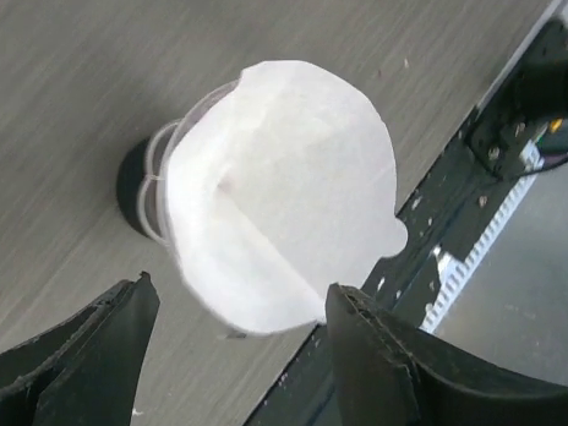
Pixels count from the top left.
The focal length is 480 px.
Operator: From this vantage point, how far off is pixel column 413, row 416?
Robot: 7.3 centimeters.
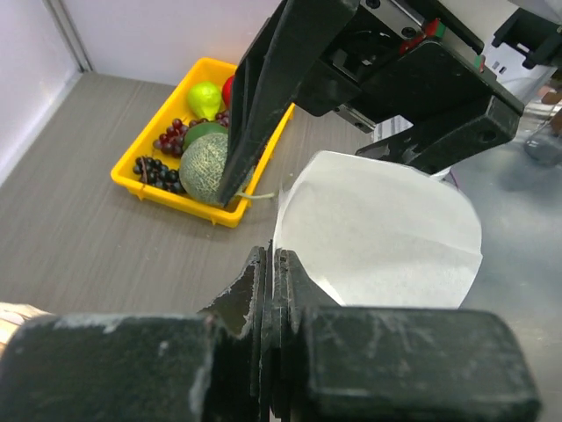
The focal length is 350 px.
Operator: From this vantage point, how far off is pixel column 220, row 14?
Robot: 70.5 centimeters.
